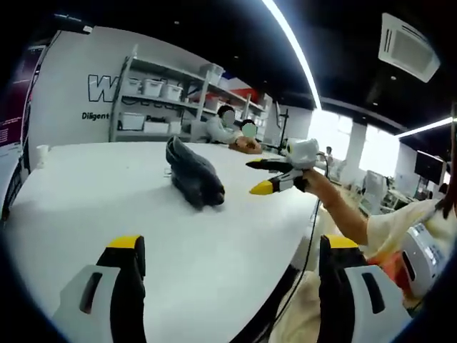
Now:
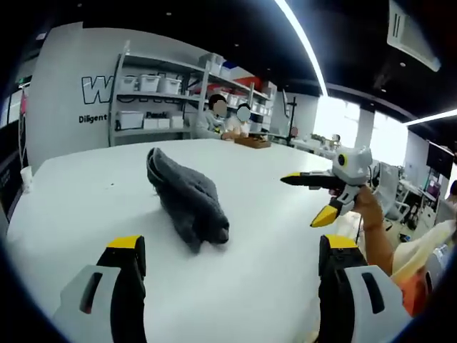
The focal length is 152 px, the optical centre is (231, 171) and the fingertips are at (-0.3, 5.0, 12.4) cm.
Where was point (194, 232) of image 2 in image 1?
[200, 192]
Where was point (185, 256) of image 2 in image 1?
[191, 212]
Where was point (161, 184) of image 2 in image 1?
[176, 162]
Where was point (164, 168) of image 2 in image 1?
[181, 150]
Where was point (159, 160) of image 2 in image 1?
[178, 144]
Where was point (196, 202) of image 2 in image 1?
[202, 172]
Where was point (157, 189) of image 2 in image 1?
[172, 166]
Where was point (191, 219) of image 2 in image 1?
[198, 183]
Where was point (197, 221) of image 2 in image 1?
[202, 185]
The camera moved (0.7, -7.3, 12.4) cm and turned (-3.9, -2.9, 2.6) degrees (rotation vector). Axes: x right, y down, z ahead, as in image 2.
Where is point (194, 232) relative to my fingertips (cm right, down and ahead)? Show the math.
Match in image 1: (200, 192)
Lens distortion: too large to triangulate
Depth by eye ≈ 23.9 cm
Right of the camera ≈ -6.2 cm
Down from the camera ≈ 10.5 cm
From the fingertips = (right, down, depth) - fingertips = (-6.2, 10.5, 23.9) - (-0.3, 5.0, 12.4) = (-5.9, 5.5, 11.5) cm
Is that point where the fingertips would close? no
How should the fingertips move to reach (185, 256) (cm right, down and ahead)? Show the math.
Match in image 1: (191, 212)
Lens distortion: too large to triangulate
Depth by eye ≈ 22.6 cm
Right of the camera ≈ -8.1 cm
Down from the camera ≈ 15.0 cm
From the fingertips = (right, down, depth) - fingertips = (-8.1, 15.0, 22.6) - (-0.3, 5.0, 12.4) = (-7.8, 10.0, 10.2) cm
Is that point where the fingertips would close? no
